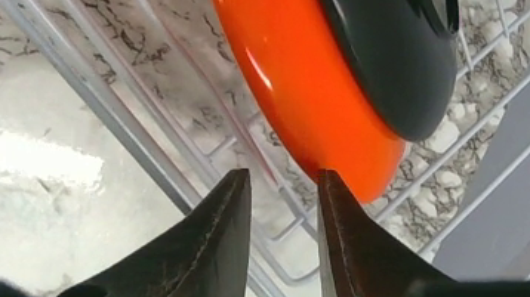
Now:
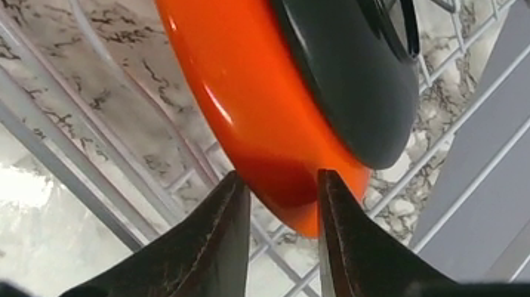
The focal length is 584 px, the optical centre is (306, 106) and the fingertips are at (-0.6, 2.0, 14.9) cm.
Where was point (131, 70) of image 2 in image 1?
[190, 25]
